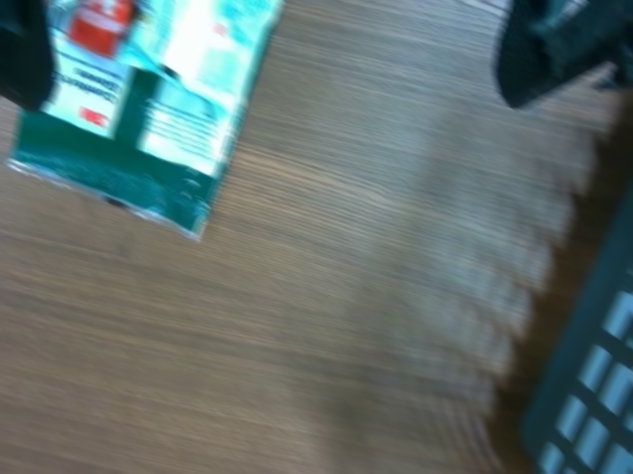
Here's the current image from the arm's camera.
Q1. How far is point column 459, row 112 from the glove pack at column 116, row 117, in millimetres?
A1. ~220 millimetres

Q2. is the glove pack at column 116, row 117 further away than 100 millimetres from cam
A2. yes

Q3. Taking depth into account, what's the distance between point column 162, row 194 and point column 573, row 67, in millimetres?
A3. It's about 249 millimetres.

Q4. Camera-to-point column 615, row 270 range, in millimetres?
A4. Point column 615, row 270 sits about 286 millimetres away.

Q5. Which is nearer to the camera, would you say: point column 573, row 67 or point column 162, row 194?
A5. Should be point column 573, row 67.

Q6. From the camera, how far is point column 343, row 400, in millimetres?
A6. Its depth is about 334 millimetres.

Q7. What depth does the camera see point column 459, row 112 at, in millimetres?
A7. Looks like 286 millimetres.

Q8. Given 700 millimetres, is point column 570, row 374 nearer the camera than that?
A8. yes

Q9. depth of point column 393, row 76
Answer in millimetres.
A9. I'd say 278 millimetres.

